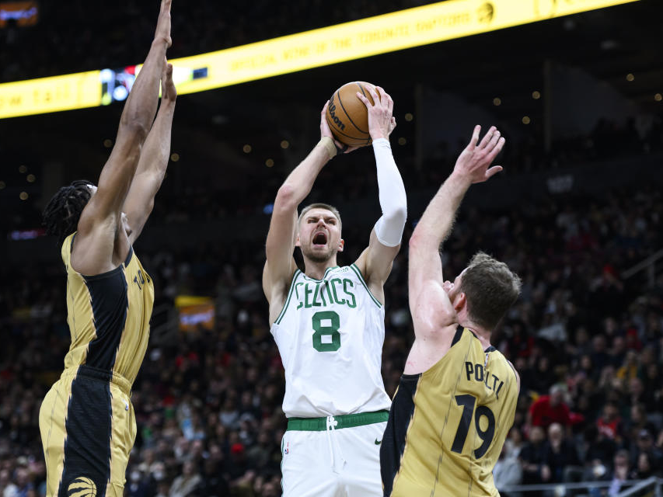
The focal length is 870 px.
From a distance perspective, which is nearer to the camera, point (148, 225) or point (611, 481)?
point (611, 481)

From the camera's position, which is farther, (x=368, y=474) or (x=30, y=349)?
(x=30, y=349)

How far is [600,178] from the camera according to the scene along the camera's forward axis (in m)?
19.5

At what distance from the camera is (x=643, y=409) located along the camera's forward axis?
10.5m

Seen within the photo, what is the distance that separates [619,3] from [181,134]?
15.5 meters

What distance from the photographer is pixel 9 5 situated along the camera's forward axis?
29.0m

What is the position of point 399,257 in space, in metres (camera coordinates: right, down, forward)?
(1.52, 0.20, 19.44)

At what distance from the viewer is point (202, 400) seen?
16.7 m

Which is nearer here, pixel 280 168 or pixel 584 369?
pixel 584 369

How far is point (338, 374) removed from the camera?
453 cm

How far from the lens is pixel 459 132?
978 inches

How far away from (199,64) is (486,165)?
708 inches

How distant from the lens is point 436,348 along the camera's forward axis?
3.44 m

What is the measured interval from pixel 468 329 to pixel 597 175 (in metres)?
17.1

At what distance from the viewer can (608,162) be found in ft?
64.1

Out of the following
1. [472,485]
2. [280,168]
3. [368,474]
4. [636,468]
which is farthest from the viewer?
[280,168]

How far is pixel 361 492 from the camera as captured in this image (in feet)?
14.2

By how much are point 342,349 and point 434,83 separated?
2003cm

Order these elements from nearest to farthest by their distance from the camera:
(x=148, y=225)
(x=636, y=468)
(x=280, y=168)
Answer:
(x=636, y=468) → (x=148, y=225) → (x=280, y=168)

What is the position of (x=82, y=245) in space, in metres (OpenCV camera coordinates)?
(-1.12, -0.01, 3.91)

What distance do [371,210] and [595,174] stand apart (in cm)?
563

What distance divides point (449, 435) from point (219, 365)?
1460cm

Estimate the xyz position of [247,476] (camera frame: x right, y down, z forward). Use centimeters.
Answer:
(-116, 316, 1209)
